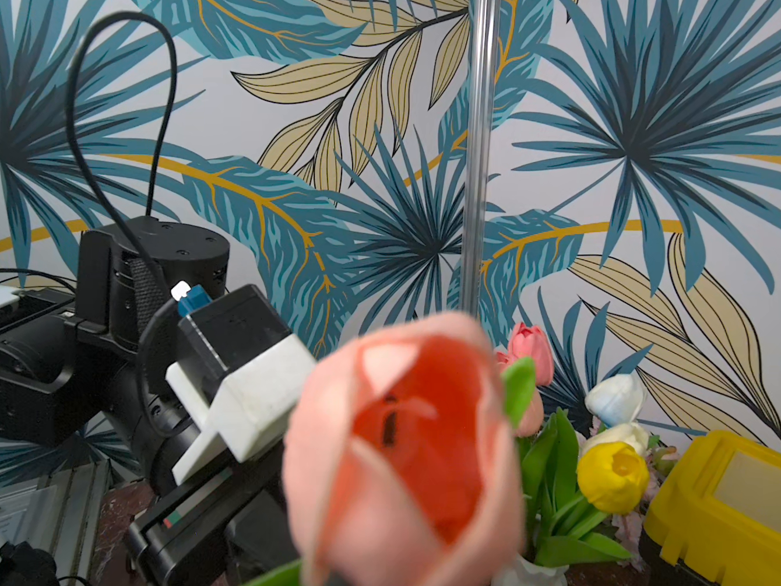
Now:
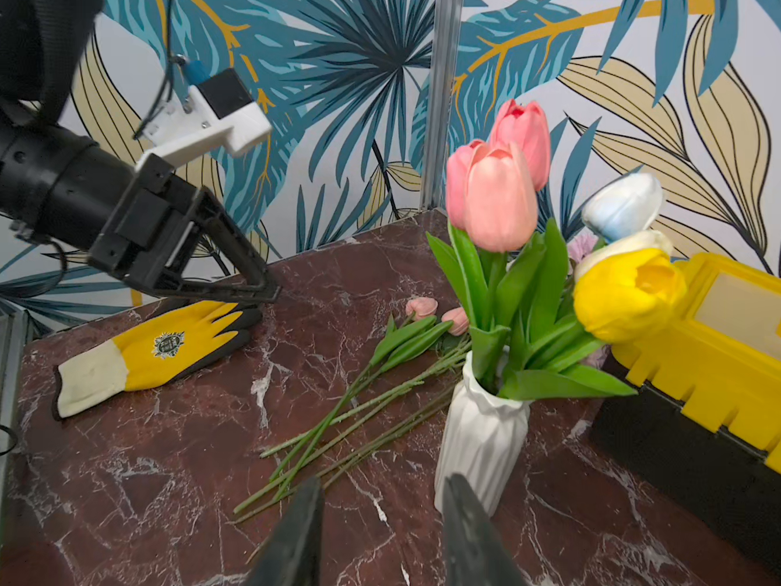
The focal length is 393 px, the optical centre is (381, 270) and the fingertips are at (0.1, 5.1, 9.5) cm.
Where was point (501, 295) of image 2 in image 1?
[527, 468]
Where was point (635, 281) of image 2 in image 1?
[612, 465]
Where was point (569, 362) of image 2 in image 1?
[585, 529]
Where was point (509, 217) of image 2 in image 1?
[521, 412]
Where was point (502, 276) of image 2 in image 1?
[526, 452]
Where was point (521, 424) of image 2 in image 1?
out of view
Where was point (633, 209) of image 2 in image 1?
[620, 403]
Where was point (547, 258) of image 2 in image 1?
[559, 439]
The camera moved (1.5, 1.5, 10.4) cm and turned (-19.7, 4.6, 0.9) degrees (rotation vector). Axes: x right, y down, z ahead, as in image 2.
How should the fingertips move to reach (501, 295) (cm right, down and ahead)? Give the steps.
Same point in image 1: (527, 468)
Lens distortion: small
Without the rotation = (527, 468) rotated by (19.7, -4.6, -0.9) degrees = (481, 314)
Shift in x = 481 - 501 = -20 px
Pixels from centre = 481 - 381 = 100 px
Depth = (focal length × move right - pixels from centre × move ahead) / shift = (393 × 1.5 - 100 × 10.4) / (-20) = (589.5 - 1040) / (-20) = -450.5 / (-20) = 22.5 cm
Right of the camera = (x - centre x) × depth / focal length = (501 - 381) × 22.5 / 393 = 6.9 cm
Down from the camera = (y - centre y) × depth / focal length = (295 - 270) × 22.5 / 393 = 1.4 cm
From the fingertips = (right, down, depth) - fingertips = (6.9, 1.4, 22.5) - (0.1, 5.1, 9.5) = (6.8, -3.7, 13.0) cm
Would closing now pinch that exact spot? no
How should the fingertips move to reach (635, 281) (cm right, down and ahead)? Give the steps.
Same point in image 1: (612, 465)
Lens distortion: small
Without the rotation = (612, 465) rotated by (19.7, -4.6, -0.9) degrees = (554, 309)
Shift in x = 554 - 635 = -81 px
Pixels from centre = 554 - 381 = 173 px
Depth = (focal length × move right - pixels from centre × move ahead) / shift = (393 × 1.5 - 173 × 10.4) / (-81) = (589.5 - 1799.2) / (-81) = -1209.7 / (-81) = 14.9 cm
Right of the camera = (x - centre x) × depth / focal length = (635 - 381) × 14.9 / 393 = 9.6 cm
Down from the camera = (y - centre y) × depth / focal length = (281 - 270) × 14.9 / 393 = 0.4 cm
From the fingertips = (right, down, depth) - fingertips = (9.6, 0.4, 14.9) - (0.1, 5.1, 9.5) = (9.5, -4.7, 5.4) cm
Would closing now pinch that exact spot? no
